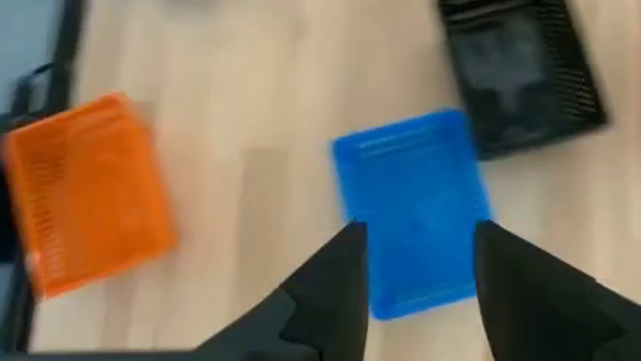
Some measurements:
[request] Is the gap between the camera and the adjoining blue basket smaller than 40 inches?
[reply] yes
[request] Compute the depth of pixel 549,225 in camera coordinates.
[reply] 16.7 inches
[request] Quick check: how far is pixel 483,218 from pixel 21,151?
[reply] 16.8 inches
